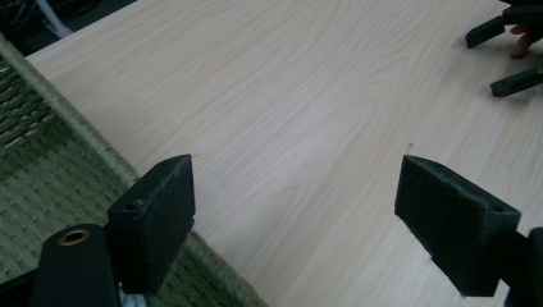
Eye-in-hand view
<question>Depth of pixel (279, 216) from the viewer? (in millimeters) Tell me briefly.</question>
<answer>Pixel (279, 216) is at a depth of 243 millimeters.</answer>
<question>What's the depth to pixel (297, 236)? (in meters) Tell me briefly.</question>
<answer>The estimated depth of pixel (297, 236) from the camera is 0.235 meters.</answer>
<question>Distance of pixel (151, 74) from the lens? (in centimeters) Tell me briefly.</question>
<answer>The camera sees pixel (151, 74) at a depth of 33.1 centimeters.</answer>
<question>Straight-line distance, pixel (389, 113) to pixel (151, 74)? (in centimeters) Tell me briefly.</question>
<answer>From pixel (389, 113) to pixel (151, 74) it is 28.0 centimeters.</answer>
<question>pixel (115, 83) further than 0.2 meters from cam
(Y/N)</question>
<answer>Y.</answer>
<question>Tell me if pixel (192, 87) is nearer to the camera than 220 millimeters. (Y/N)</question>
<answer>N.</answer>
